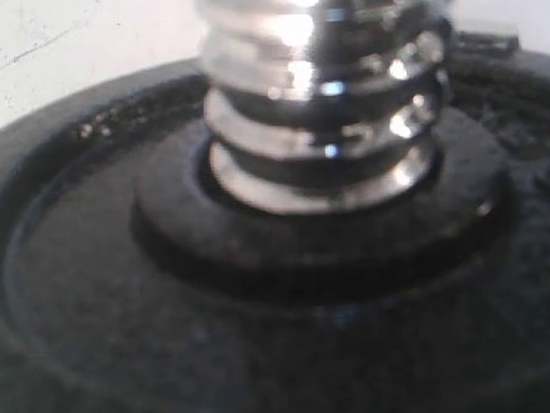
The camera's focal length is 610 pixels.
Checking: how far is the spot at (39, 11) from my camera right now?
26.2 cm
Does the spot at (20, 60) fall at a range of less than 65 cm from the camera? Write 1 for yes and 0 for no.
1
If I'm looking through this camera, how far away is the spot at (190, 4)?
26.8 cm
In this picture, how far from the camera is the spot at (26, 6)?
26.2 cm
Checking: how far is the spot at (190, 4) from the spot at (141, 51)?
3.0 cm
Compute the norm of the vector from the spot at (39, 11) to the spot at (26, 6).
0.5 cm
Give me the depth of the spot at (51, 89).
26.0 cm
